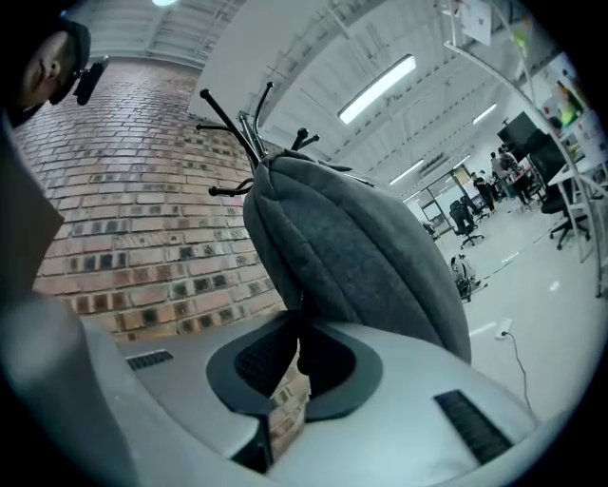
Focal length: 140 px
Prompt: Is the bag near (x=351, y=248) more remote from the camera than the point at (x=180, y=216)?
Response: no

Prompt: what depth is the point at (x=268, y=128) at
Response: 131.2 centimeters

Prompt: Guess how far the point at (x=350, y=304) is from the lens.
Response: 9.3 centimeters

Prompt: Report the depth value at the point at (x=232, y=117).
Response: 91.0 centimeters

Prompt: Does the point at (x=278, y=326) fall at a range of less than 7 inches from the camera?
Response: yes

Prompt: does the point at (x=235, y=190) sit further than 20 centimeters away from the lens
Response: yes

